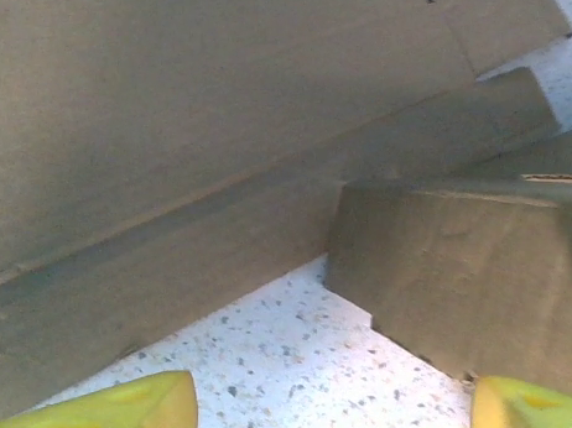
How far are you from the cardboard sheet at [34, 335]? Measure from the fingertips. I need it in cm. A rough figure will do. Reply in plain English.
Distance from the claw tips to the cardboard sheet at [34, 335] is estimated at 14 cm.
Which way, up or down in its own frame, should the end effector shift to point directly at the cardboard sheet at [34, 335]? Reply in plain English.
For pointing at the cardboard sheet at [34, 335], the required vertical shift in gripper coordinates is down.
